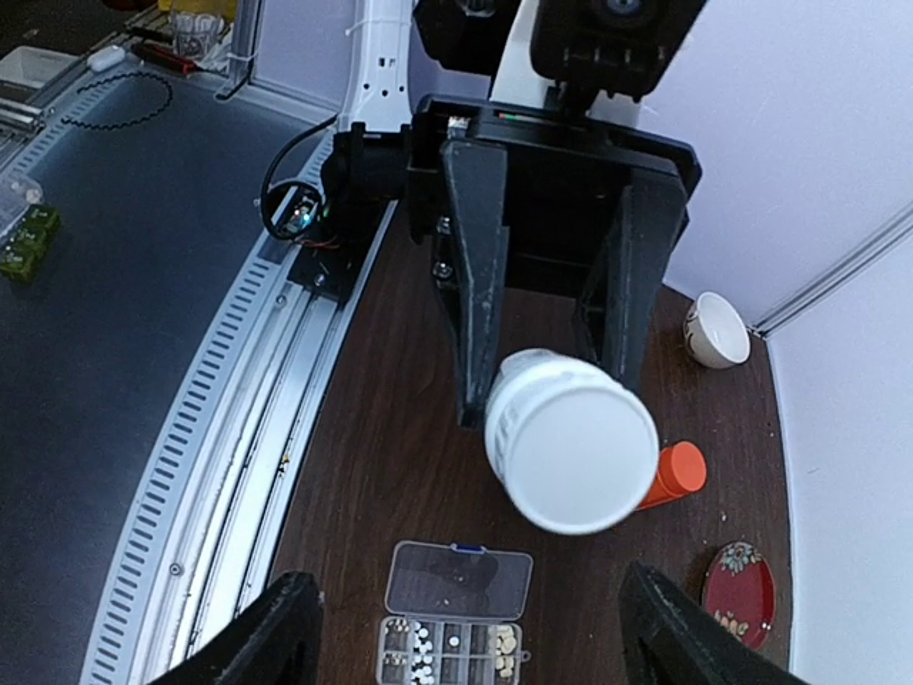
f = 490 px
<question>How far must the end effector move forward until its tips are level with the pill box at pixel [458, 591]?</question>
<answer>210 mm.</answer>
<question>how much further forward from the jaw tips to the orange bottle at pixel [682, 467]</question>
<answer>277 mm.</answer>
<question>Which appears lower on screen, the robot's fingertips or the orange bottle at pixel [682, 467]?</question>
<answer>The robot's fingertips.</answer>
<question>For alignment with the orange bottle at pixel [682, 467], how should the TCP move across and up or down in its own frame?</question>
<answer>209 mm right, 196 mm down.</answer>
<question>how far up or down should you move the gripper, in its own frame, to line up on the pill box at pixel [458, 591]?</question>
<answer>281 mm down.</answer>
